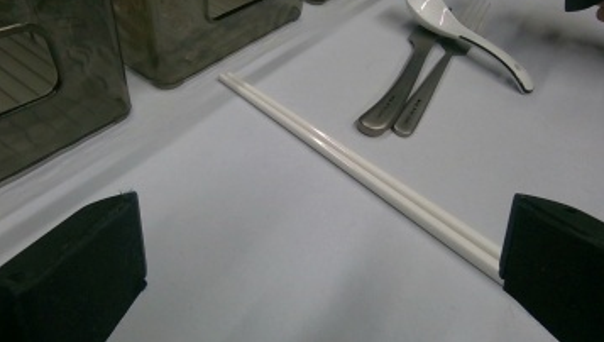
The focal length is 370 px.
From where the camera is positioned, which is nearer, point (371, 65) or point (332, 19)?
point (371, 65)

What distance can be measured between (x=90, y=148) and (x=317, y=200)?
11.8cm

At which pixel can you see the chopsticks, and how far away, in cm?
[354,168], 20.4 cm

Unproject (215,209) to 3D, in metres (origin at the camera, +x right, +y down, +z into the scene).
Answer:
(-0.041, 0.018, 0.172)

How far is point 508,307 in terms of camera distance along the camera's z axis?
165mm

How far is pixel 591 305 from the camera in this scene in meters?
0.07

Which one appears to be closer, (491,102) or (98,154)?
(98,154)

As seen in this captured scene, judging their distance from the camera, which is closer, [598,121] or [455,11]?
[598,121]

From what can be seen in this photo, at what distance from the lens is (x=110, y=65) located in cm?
17.5

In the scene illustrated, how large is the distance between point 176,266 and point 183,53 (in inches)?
5.01

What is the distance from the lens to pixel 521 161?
0.773 ft

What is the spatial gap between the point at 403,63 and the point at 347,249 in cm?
18.0

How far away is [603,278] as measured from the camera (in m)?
0.07

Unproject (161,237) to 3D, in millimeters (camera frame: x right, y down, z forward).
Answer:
(-61, 29, 157)

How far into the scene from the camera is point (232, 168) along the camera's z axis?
190 millimetres

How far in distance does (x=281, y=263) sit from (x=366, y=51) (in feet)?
0.65

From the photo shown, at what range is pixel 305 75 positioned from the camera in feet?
0.84

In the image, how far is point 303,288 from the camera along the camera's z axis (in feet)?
0.50
